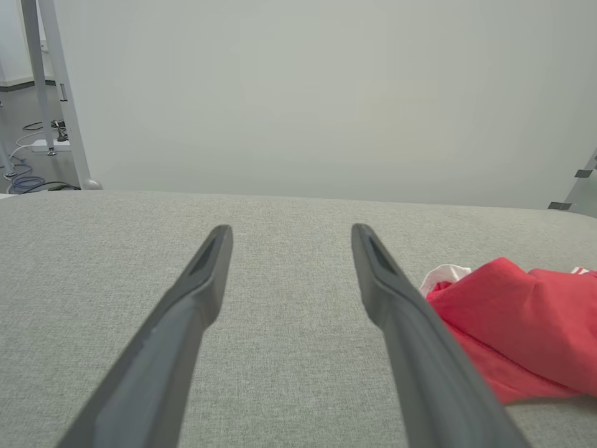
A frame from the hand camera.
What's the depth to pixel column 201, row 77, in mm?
Its depth is about 576 mm.

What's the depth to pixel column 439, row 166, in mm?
Its depth is about 723 mm.

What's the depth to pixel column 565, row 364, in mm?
Its depth is about 214 mm.

